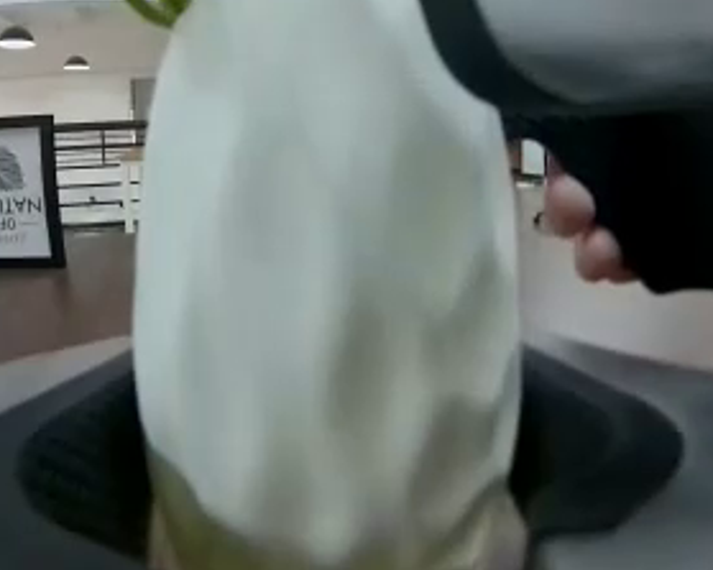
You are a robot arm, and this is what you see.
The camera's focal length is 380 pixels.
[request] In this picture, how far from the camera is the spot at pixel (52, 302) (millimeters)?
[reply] 352
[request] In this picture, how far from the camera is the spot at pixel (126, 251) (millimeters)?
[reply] 506
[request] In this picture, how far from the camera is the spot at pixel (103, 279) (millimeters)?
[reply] 415
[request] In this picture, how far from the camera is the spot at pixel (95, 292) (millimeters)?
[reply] 383
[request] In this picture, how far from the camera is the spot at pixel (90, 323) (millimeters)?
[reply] 326
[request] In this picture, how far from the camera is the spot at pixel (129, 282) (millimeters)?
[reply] 416
